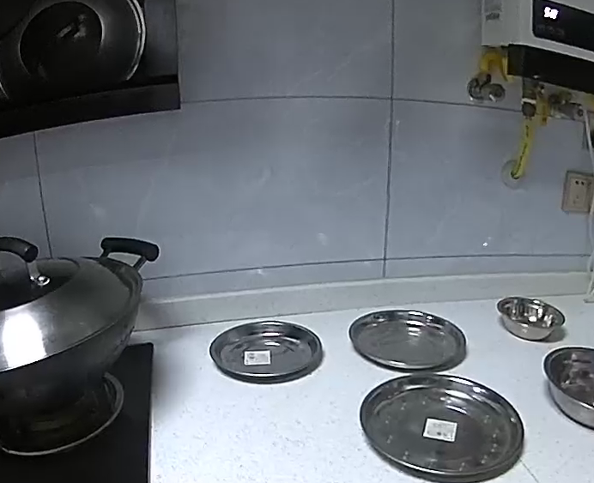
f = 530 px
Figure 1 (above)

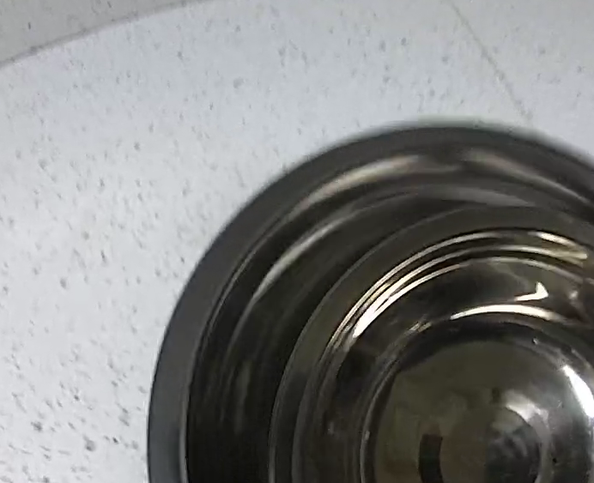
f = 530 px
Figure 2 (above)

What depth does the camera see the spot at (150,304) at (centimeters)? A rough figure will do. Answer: Approx. 18 cm
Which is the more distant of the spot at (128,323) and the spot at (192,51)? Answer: The spot at (192,51)
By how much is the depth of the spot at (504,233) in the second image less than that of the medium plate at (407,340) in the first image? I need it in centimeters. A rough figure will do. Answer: 76 cm
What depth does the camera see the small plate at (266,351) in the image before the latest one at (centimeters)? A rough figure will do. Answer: Approx. 86 cm
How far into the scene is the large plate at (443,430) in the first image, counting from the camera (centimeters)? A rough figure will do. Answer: Approx. 66 cm
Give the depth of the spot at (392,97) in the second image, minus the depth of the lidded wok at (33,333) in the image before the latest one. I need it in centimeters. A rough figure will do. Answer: -32 cm
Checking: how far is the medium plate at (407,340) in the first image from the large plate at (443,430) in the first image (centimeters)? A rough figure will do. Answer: Approx. 25 cm
